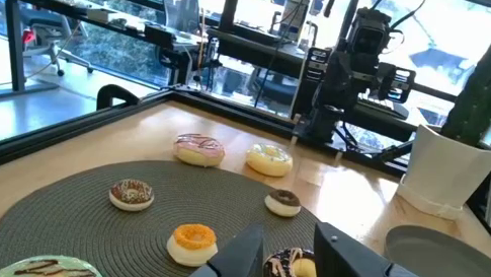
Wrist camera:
Prompt: To pick up the mini brown donut near (281, 199), how wide is it across in inches?
Response: It measures about 1.9 inches.

Prompt: Estimate how far from the lens the mini brown donut near (281, 199) is. Use inches.
Response: Roughly 18.4 inches from the viewpoint.

